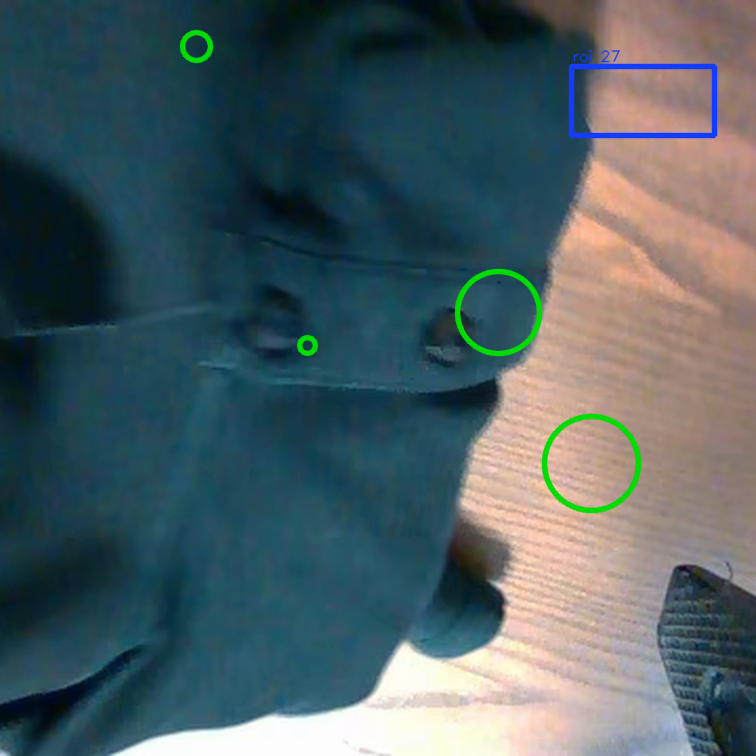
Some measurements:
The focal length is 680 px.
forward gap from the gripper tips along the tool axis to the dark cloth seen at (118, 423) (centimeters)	11
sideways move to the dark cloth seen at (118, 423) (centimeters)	6 left
